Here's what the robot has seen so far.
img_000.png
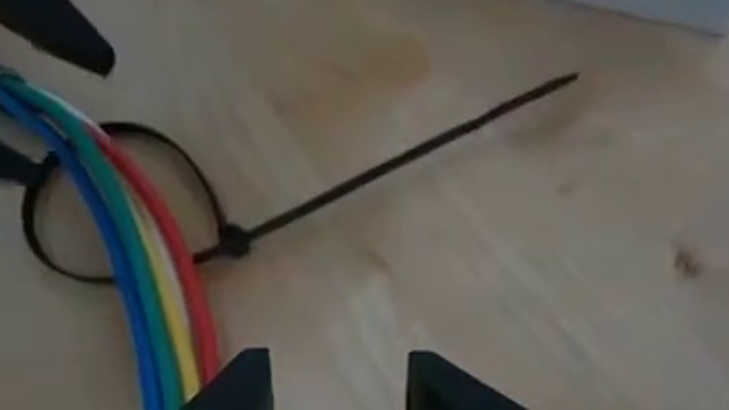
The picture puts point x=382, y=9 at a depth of 0.211 m.
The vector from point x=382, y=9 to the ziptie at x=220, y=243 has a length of 0.087 m.
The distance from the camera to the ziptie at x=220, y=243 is 0.182 m.
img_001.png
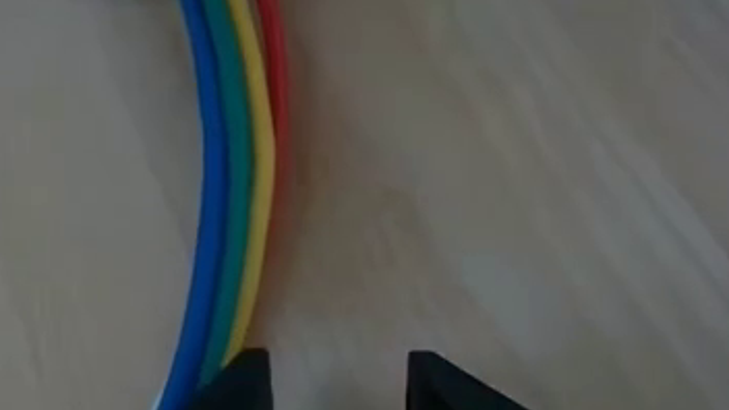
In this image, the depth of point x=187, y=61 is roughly 0.157 m.
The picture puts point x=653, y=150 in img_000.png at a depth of 0.172 m.
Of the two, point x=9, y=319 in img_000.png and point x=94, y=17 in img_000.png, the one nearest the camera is point x=9, y=319 in img_000.png.
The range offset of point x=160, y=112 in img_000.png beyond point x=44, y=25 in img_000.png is 0.059 m.
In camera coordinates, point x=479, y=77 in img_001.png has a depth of 0.142 m.
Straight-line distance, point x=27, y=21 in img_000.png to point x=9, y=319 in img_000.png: 0.091 m.
